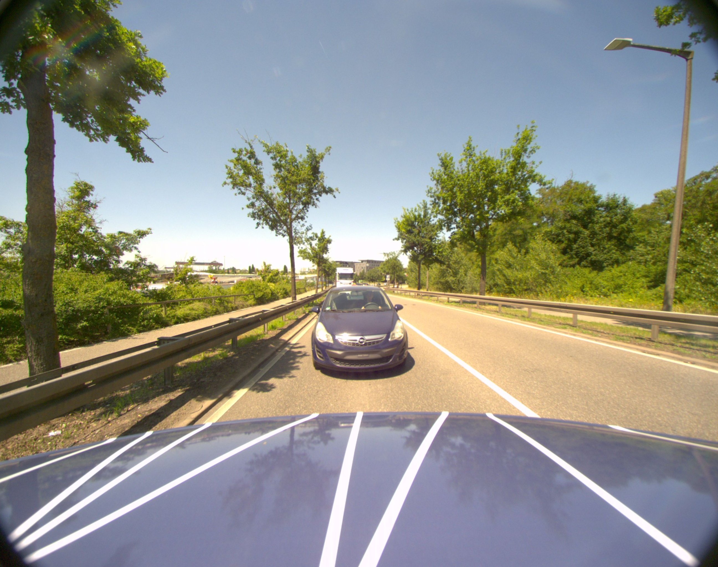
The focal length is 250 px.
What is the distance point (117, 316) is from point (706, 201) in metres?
28.6

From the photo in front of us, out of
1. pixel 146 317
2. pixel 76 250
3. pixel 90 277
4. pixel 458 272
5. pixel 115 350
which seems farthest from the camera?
pixel 458 272

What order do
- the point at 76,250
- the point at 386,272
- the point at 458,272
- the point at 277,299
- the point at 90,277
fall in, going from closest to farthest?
1. the point at 76,250
2. the point at 90,277
3. the point at 277,299
4. the point at 458,272
5. the point at 386,272

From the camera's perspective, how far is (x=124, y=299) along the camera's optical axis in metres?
7.20

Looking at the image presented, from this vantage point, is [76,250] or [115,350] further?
[76,250]

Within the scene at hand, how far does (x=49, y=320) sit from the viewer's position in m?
5.29

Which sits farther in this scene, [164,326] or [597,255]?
[597,255]

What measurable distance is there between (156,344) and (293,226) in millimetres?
9182

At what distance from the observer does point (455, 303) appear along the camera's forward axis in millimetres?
18680

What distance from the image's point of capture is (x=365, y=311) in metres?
5.75

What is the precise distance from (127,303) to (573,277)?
27655mm

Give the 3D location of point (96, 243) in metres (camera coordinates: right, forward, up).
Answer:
(-8.97, 8.58, 1.45)

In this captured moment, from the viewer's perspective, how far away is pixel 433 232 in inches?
986

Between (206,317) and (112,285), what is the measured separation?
11.6 feet

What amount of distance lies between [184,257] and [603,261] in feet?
121

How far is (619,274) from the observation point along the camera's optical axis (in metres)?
17.4

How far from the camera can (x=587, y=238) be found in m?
23.6

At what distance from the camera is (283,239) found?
47.2ft

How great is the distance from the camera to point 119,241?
8431 mm

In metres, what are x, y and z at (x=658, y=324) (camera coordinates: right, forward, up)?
(6.25, 5.28, -0.81)

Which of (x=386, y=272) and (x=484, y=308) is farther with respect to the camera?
(x=386, y=272)

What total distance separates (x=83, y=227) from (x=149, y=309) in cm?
330

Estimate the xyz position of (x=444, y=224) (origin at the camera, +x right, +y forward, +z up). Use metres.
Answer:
(5.23, 15.62, 3.81)
